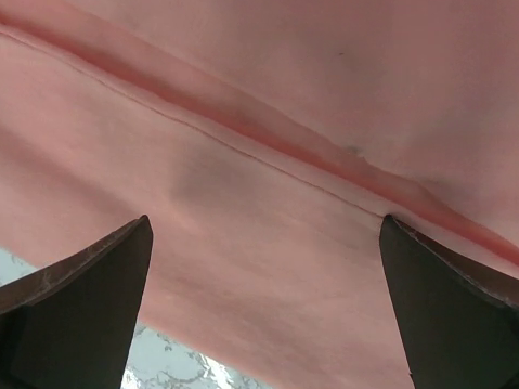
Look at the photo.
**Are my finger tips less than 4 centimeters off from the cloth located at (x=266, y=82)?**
No.

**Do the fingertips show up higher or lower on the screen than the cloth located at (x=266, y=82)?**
Lower.

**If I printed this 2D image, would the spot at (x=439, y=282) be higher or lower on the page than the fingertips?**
Lower.

